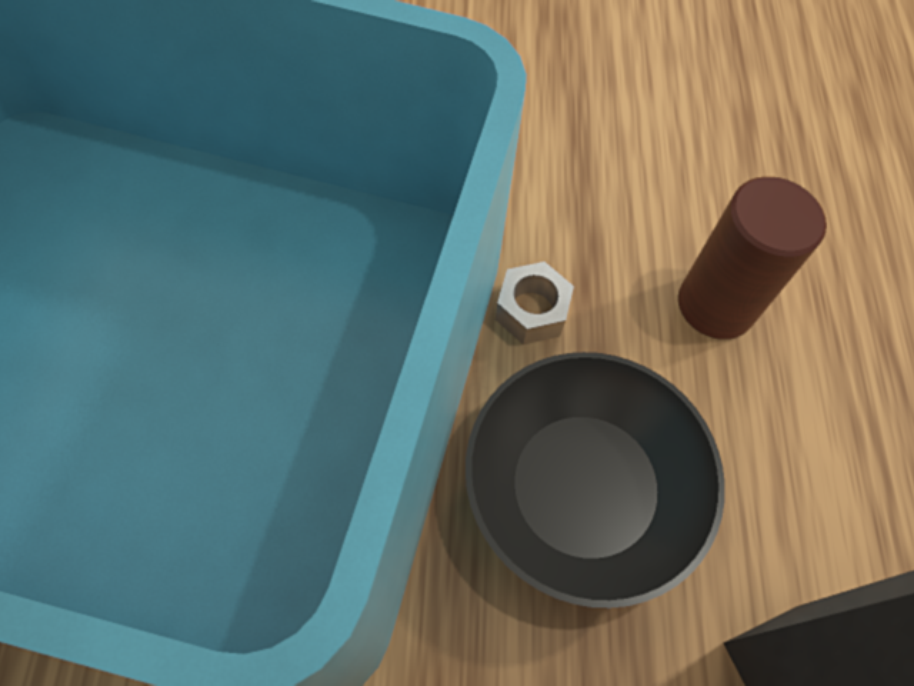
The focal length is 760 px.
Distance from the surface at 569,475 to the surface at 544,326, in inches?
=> 2 inches
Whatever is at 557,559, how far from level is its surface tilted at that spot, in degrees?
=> 40°
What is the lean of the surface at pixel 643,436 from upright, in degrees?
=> 52°
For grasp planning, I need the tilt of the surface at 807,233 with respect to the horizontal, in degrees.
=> 0°
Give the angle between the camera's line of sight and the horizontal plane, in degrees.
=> 64°
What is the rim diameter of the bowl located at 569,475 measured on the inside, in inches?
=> 3 inches
